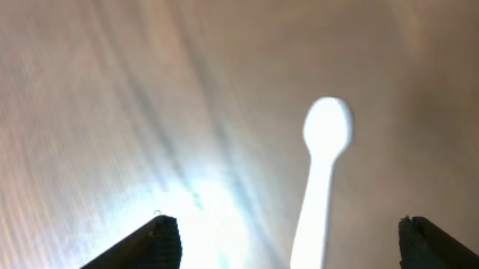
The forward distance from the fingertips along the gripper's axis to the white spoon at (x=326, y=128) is 213mm.
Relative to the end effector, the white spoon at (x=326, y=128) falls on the right.
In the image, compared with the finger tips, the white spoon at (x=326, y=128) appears higher.
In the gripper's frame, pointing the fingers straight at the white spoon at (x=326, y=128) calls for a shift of 36mm right and 87mm down.
